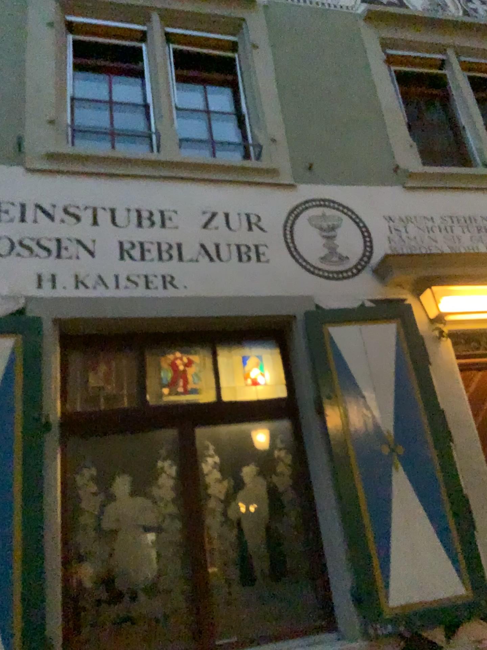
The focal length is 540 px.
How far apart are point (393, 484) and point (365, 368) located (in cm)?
73

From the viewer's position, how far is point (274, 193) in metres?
4.05

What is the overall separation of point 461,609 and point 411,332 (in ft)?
5.42

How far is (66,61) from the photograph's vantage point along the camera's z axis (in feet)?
13.5

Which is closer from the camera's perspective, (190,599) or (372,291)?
(190,599)

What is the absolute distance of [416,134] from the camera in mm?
4668

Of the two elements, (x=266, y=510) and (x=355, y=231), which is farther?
(x=355, y=231)

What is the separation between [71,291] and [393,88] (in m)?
3.35

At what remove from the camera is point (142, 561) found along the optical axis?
10.0 ft

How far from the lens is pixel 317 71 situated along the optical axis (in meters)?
4.66

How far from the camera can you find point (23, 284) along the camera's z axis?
3.29 meters

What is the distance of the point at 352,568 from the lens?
3.06 m

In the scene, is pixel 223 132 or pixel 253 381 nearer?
pixel 253 381

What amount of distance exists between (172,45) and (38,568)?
13.2 feet

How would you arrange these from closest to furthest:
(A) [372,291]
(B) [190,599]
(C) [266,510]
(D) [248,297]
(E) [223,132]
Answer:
(B) [190,599], (C) [266,510], (D) [248,297], (A) [372,291], (E) [223,132]

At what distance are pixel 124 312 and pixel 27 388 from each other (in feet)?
2.37

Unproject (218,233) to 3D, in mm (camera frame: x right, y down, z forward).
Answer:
(-168, -587, 3787)

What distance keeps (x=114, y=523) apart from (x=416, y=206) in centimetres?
316

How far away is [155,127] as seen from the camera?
4215 millimetres

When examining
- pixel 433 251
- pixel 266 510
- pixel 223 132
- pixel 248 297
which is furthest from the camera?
pixel 223 132

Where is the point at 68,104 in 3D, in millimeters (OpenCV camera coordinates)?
(-1292, -1589, 4047)

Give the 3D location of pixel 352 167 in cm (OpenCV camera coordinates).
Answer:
(87, -119, 432)

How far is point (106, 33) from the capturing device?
444 centimetres
